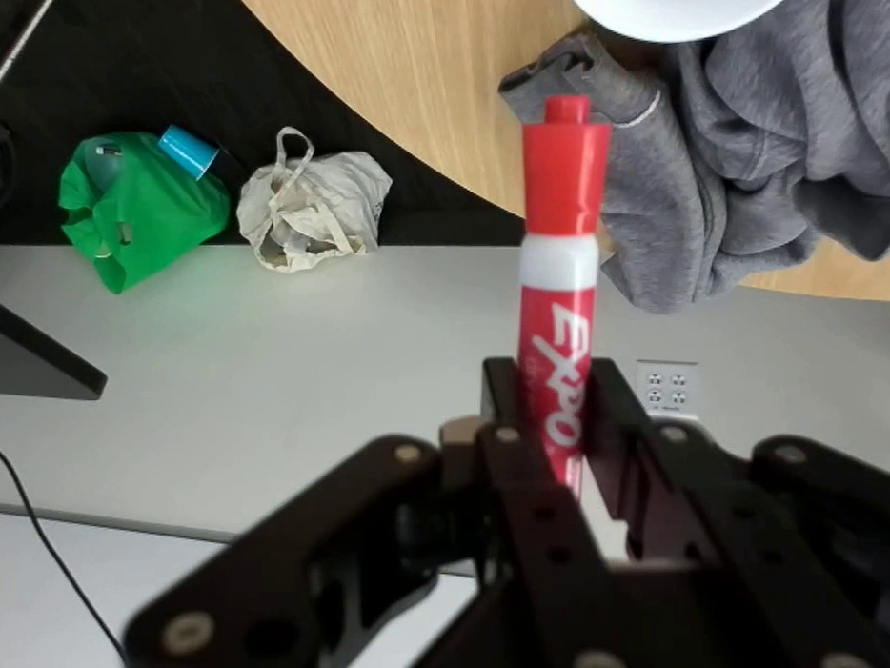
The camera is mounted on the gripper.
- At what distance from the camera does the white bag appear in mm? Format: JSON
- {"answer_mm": 1547}
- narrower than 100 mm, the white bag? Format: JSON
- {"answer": false}
